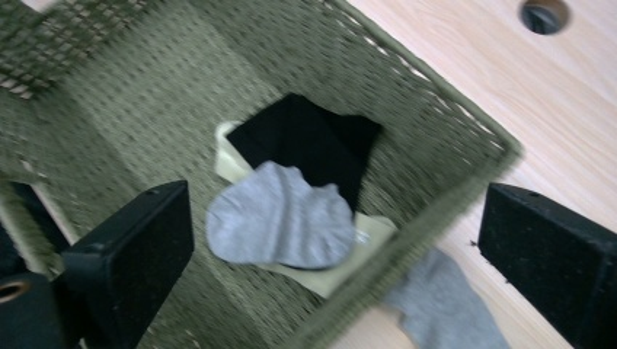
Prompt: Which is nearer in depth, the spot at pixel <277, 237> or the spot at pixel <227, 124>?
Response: The spot at pixel <277, 237>

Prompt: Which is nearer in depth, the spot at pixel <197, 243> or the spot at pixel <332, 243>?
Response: The spot at pixel <332, 243>

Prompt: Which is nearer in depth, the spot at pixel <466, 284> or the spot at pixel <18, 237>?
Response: The spot at pixel <18, 237>

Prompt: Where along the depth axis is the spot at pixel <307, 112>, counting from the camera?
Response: 29.2 centimeters

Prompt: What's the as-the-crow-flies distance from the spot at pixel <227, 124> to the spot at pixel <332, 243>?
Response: 15.1 centimeters

